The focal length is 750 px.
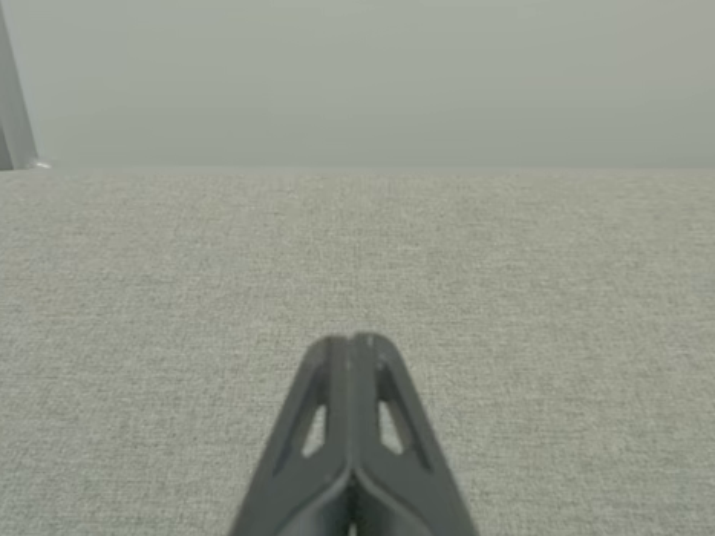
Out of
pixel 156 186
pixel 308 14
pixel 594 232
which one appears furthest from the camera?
pixel 308 14

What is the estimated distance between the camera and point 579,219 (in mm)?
406

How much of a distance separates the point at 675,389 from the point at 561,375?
4.3 centimetres

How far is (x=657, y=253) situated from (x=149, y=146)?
517 millimetres

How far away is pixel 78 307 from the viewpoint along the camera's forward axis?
1.095 feet

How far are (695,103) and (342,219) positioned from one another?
439 mm

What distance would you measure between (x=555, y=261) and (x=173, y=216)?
0.202 metres

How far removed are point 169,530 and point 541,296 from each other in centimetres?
19.1

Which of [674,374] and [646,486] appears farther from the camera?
[674,374]

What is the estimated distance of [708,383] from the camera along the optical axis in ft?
0.960

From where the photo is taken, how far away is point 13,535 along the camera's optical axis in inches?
9.14

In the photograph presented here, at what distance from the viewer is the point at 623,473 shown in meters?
0.255

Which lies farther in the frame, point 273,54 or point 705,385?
point 273,54

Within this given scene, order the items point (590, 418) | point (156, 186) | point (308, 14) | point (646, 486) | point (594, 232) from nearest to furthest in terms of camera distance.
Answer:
1. point (646, 486)
2. point (590, 418)
3. point (594, 232)
4. point (156, 186)
5. point (308, 14)

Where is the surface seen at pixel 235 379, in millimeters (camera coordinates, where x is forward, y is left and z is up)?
(291, 49, -44)

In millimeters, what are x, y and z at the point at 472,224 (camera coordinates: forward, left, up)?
(400, -60, 23)

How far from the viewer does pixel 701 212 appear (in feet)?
1.376

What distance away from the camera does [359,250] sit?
37.4cm

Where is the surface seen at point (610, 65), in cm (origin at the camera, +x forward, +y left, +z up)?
(67.3, -22.0, 17.7)

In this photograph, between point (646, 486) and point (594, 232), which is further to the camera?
point (594, 232)

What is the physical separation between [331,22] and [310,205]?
0.978 ft

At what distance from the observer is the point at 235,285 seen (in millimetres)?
347

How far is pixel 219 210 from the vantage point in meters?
0.415
